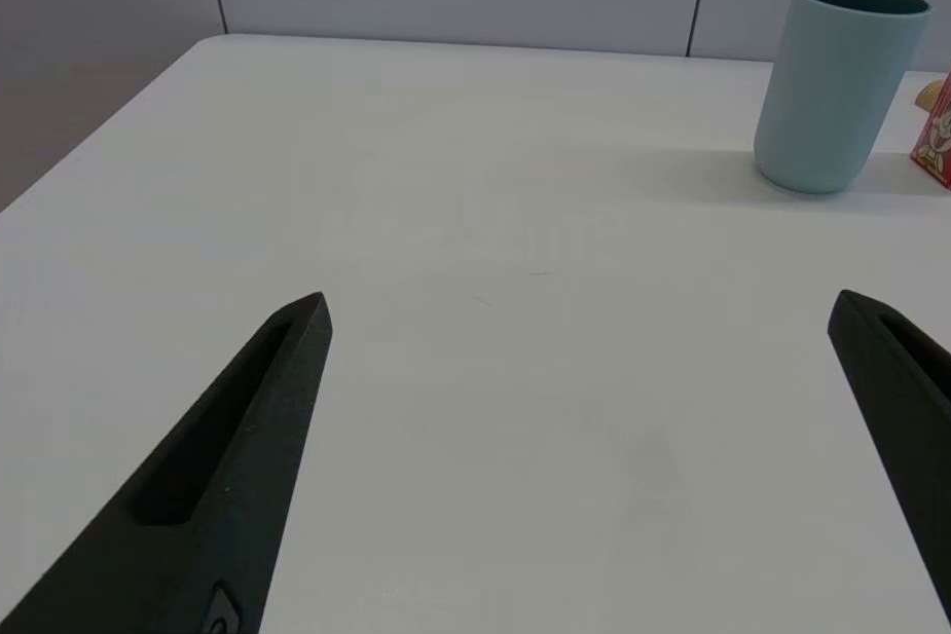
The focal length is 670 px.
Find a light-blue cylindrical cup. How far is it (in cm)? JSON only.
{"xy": [855, 22], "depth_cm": 33.3}
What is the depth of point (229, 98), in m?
0.464
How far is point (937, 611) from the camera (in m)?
0.198
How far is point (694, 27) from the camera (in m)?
0.575
